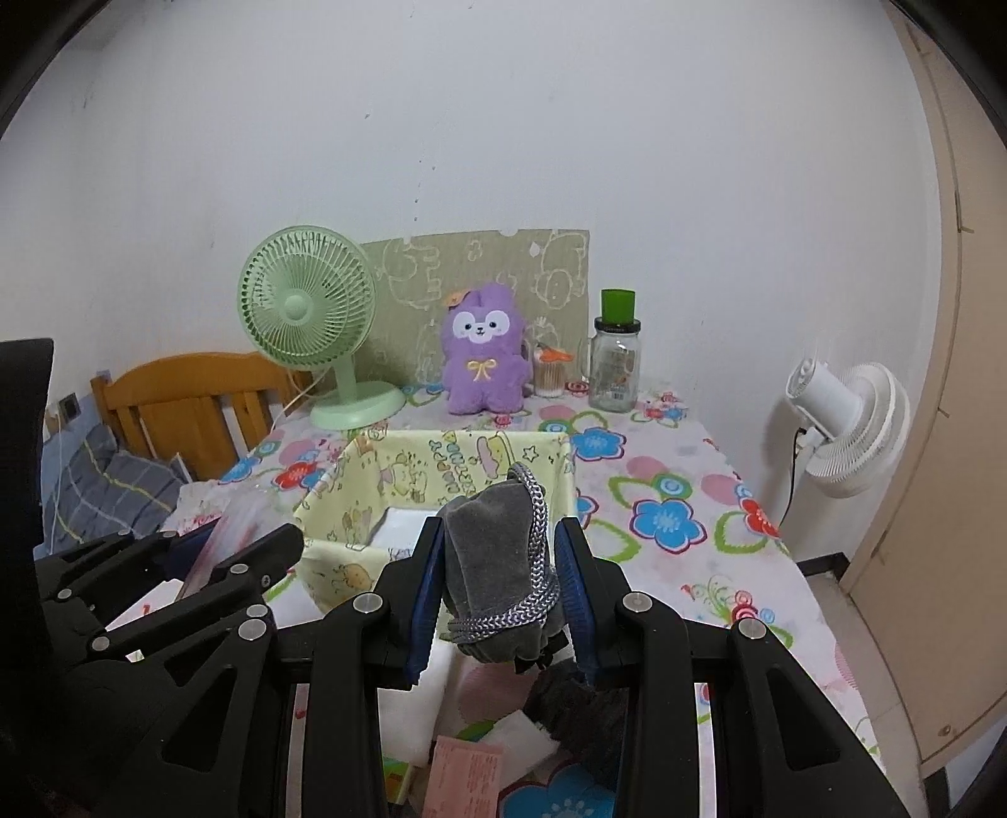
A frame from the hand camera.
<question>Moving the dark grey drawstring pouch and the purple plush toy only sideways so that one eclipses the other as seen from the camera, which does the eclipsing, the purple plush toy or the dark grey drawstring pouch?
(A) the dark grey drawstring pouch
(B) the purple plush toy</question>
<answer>(A) the dark grey drawstring pouch</answer>
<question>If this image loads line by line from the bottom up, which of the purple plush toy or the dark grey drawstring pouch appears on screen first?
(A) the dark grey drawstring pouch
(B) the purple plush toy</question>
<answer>(A) the dark grey drawstring pouch</answer>
